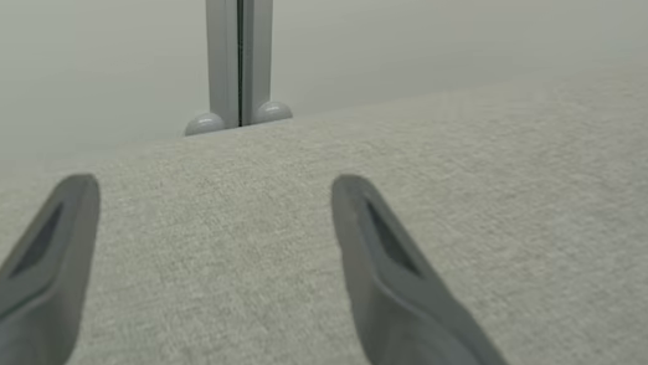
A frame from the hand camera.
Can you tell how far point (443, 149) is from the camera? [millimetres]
262 mm, roughly.
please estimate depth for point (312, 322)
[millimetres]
The depth is 170 mm.
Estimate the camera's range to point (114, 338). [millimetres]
Maybe 163 mm.
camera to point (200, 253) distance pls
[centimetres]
It's 19.6 cm away.
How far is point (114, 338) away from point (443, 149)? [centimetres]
approx 15.6 cm
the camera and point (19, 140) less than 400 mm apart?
no
